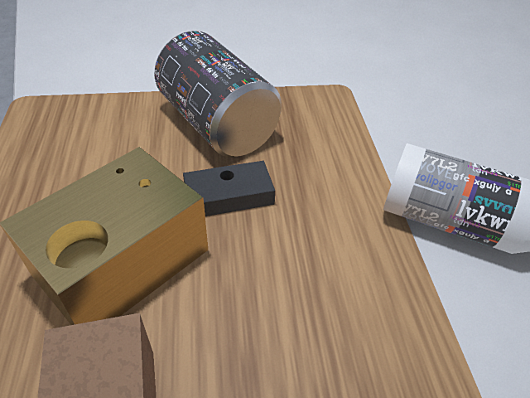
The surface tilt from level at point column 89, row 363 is 0°.
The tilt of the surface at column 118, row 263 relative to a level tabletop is 90°.
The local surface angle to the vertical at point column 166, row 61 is 39°.
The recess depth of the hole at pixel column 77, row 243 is 2 centimeters.
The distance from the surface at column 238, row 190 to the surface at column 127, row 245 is 12 centimeters.
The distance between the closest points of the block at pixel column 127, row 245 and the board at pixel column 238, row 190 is 1 centimeter.
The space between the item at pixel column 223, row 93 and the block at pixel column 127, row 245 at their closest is 6 centimeters.
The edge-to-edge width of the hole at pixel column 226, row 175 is 1 centimeter.
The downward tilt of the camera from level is 47°.
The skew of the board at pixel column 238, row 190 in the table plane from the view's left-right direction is 15°.
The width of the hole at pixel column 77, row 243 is 4 centimeters.
